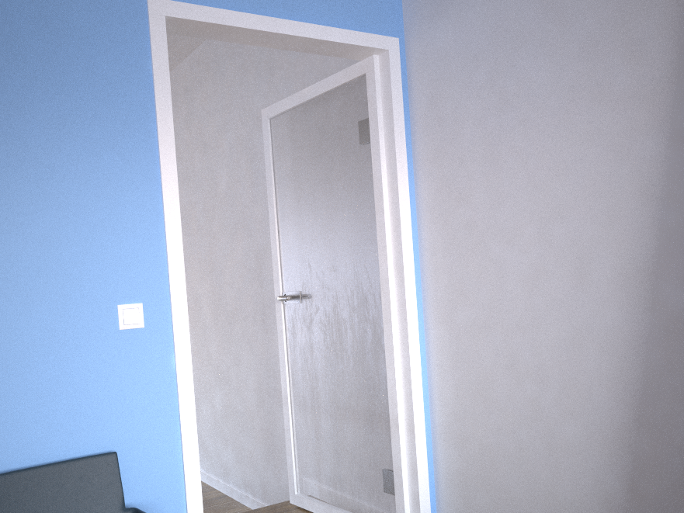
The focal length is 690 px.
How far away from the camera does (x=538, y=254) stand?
2329 mm

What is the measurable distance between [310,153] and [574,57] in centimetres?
141

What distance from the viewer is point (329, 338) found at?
3.22 m

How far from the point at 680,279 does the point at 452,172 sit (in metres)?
1.01

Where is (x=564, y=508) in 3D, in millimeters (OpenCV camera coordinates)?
(746, 847, 2259)

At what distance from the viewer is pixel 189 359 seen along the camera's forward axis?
2.29 meters

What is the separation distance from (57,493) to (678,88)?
211 cm

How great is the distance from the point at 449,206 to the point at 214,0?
1130 mm

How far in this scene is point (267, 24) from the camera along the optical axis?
2.55m

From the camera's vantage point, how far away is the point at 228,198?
14.7 feet

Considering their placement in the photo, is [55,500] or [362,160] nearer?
[55,500]

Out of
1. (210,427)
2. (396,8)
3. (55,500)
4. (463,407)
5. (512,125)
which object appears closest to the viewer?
(55,500)

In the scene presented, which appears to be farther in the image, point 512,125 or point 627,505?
point 512,125

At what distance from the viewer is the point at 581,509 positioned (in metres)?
2.20

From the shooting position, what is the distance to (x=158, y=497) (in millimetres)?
2210

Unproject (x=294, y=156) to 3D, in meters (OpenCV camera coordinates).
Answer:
(-0.23, -0.49, 3.41)

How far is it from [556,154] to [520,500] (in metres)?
1.22

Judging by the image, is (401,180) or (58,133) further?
(401,180)

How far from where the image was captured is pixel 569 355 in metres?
2.23

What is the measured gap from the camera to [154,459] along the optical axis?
87.2 inches

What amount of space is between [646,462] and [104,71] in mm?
2056

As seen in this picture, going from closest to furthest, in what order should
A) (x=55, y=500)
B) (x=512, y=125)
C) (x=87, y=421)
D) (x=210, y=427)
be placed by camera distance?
1. (x=55, y=500)
2. (x=87, y=421)
3. (x=512, y=125)
4. (x=210, y=427)

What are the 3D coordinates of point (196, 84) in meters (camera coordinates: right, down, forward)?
(-1.01, -1.18, 4.86)
